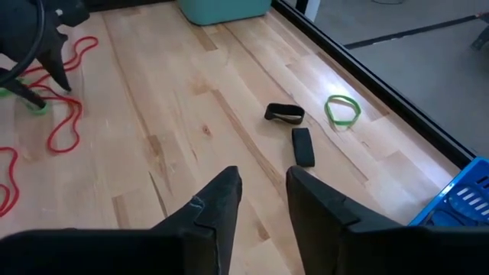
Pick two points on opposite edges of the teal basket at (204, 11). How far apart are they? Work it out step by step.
Actual size: about 17.2 cm
Edge pixels: (182, 12), (266, 12)
Apparent size = 266 - 182 = 84 px
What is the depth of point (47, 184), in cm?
26.5
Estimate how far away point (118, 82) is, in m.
0.371
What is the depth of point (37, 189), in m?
0.260
